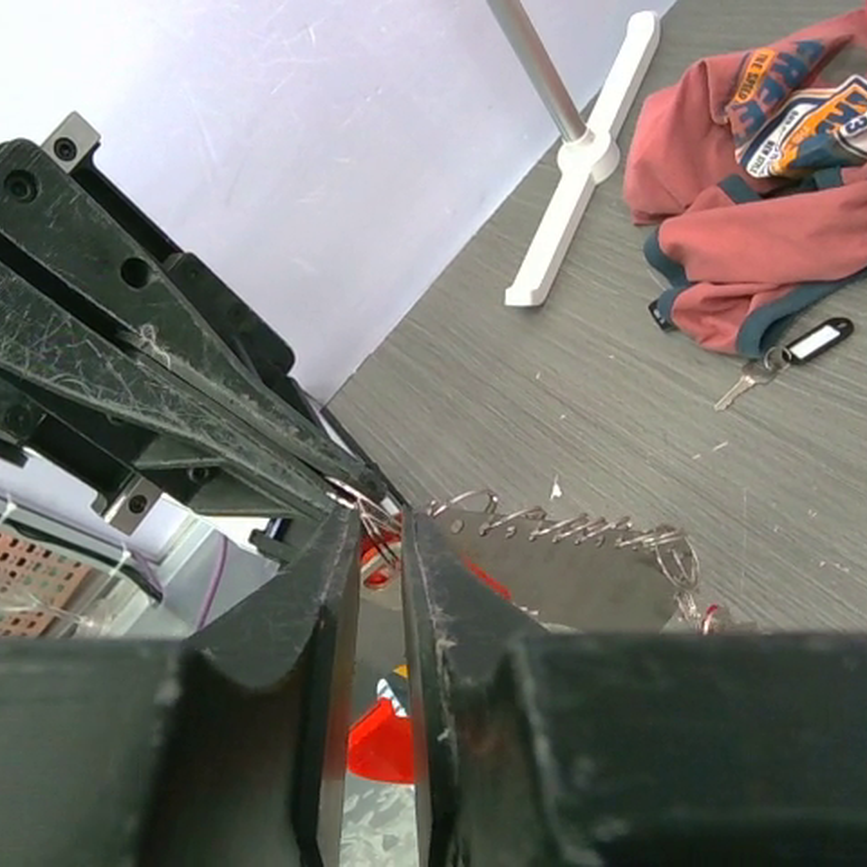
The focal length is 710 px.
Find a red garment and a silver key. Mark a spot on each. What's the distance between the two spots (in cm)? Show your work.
Red garment: pixel (757, 163), depth ≈ 53.2 cm
Silver key: pixel (757, 371), depth ≈ 51.0 cm
Difference in the image plane ≈ 16.0 cm
Depth difference = 53.2 − 51.0 = 2.2 cm
Straight-line distance = √(difference in the image plane² + depth difference²) = √(16.0² + 2.2²) = 16.2 cm
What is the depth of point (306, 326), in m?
0.831
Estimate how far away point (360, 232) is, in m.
0.803
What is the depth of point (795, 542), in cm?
44.1
